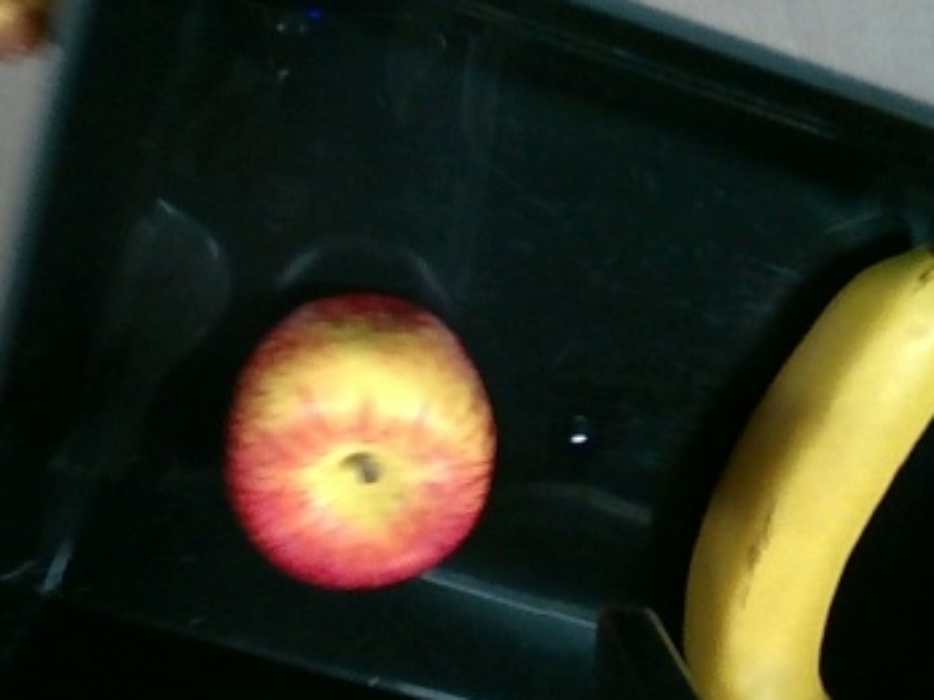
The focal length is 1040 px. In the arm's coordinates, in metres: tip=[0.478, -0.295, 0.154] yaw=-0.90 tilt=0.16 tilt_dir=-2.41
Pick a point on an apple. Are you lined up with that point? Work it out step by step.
Apple: at (360, 425)
Going straight down, the gripper lands at: (308, 431)
Error right in the image ≈ 0.013 m
Error up in the image ≈ 0.001 m
Image right, in the arm's axes = (cos(yaw), sin(yaw)) = (cos(-0.90), sin(-0.90)) = (0.622, -0.783)
Image up, in the arm's axes = (-sin(yaw), cos(yaw)) = (0.783, 0.622)
Move = error right × image right + error up × image up = 0.013 × (0.622, -0.783) + 0.001 × (0.783, 0.622) = (0.009, -0.010) m
Goal = tip + move = (0.478, -0.295) + (0.009, -0.010) = (0.487, -0.305) m
Distance to move = √(0.009² + (-0.010)²) = 0.013 m
Lined up (within 0.02 m)? 0.013 < 0.02, so yes
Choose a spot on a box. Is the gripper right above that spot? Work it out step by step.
Box: at (312, 95)
Going straight down, the gripper lands at: (308, 431)
Error right in the image ≈ 0.001 m
Error up in the image ≈ 0.076 m
Image right, in the arm's axes = (cos(yaw), sin(yaw)) = (cos(-0.90), sin(-0.90)) = (0.622, -0.783)
Image up, in the arm's axes = (-sin(yaw), cos(yaw)) = (0.783, 0.622)
Move = error right × image right + error up × image up = 0.001 × (0.622, -0.783) + 0.076 × (0.783, 0.622) = (0.060, 0.046) m
Goal = tip + move = (0.478, -0.295) + (0.060, 0.046) = (0.538, -0.249) m
Distance to move = √(0.060² + 0.046²) = 0.076 m
Lined up (within 0.02 m)? 0.076 ≥ 0.02, so no
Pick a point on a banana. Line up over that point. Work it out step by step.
Banana: at (868, 376)
Going straight down, the gripper lands at: (308, 431)
Error right in the image ≈ 0.153 m
Error up in the image ≈ -0.002 m
Image right, in the arm's axes = (cos(yaw), sin(yaw)) = (cos(-0.90), sin(-0.90)) = (0.622, -0.783)
Image up, in the arm's axes = (-sin(yaw), cos(yaw)) = (0.783, 0.622)
Move = error right × image right + error up × image up = 0.153 × (0.622, -0.783) + (-0.002) × (0.783, 0.622) = (0.094, -0.121) m
Goal = tip + move = (0.478, -0.295) + (0.094, -0.121) = (0.572, -0.416) m
Distance to move = √(0.094² + (-0.121)²) = 0.153 m
Lined up to begin with (within 0.02 m)? 0.153 ≥ 0.02, so no
